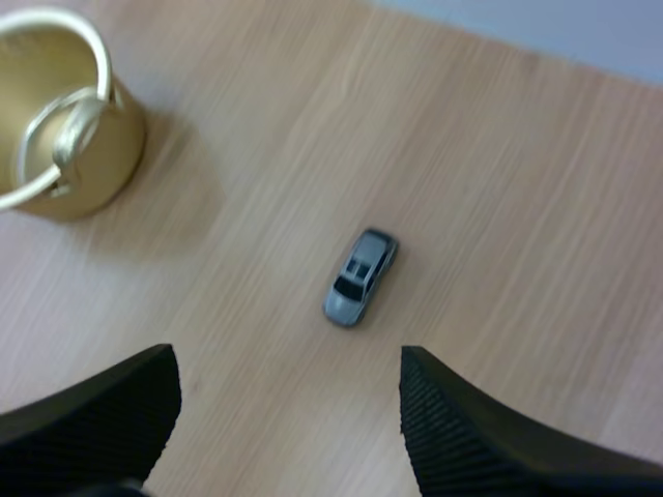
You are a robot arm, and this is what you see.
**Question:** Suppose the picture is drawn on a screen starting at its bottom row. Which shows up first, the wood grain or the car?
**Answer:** the car

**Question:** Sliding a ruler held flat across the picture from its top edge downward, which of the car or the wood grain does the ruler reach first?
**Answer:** the wood grain

